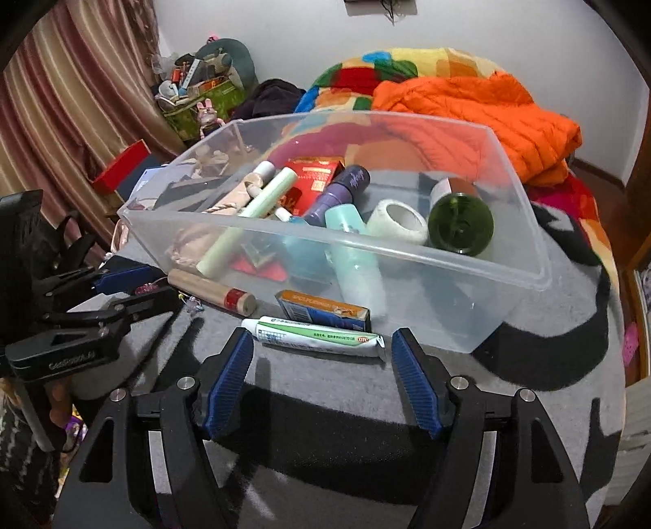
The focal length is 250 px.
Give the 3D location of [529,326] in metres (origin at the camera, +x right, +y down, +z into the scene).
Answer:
(0.133, 0.036, 0.116)

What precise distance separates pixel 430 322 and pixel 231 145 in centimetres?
25.2

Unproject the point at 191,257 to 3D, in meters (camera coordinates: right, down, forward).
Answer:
(-0.084, -0.008, 0.150)

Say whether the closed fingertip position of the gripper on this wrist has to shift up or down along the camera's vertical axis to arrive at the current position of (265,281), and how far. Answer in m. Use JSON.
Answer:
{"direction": "up", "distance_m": 0.030}

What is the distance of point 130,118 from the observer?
1116 mm

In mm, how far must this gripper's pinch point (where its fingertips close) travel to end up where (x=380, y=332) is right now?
32

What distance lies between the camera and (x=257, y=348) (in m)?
0.142

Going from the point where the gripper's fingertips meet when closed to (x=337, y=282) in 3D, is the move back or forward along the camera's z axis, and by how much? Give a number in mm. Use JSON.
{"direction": "back", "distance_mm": 21}

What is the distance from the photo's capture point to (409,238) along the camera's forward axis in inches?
5.47

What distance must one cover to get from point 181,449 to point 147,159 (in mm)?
1227

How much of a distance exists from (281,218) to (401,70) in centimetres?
75.4

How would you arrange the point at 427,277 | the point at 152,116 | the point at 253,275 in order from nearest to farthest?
1. the point at 427,277
2. the point at 253,275
3. the point at 152,116

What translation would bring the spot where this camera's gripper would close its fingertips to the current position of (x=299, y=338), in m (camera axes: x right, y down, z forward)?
(-0.012, -0.001, -0.003)

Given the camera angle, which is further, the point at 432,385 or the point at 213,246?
the point at 213,246

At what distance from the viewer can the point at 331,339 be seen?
0.120 metres

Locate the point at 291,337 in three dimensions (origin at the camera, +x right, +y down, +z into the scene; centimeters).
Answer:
(-1.5, 3.5, 12.8)

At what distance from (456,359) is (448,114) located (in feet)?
1.497

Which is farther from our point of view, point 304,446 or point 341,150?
point 341,150

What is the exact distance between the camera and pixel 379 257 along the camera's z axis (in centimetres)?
8.4

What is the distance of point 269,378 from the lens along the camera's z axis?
12.8cm

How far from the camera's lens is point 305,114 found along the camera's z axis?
7.87 inches

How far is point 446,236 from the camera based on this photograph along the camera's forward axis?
133 mm

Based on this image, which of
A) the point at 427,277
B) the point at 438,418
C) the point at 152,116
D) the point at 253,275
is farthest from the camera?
the point at 152,116

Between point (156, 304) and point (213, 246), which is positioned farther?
point (156, 304)

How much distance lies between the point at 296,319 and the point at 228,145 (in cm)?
20.4

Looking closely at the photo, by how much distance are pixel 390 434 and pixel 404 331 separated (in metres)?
0.052

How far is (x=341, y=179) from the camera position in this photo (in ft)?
0.616
